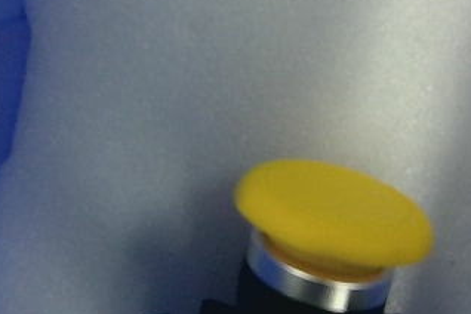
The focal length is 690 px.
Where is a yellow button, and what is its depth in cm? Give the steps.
Pixel: (326, 218)
Endpoints: (238, 189), (427, 252)
Span in pixels = sqrt((427 - 238)^2 + (252 - 189)^2) = 199 px
Physical span: about 4.0 cm
Distance from the camera = focal length * physical span / span in pixels = 690 * 4.0 / 199 = 13.9 cm
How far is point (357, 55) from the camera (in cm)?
15.0
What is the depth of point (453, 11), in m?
0.146
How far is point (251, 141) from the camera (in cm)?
15.5
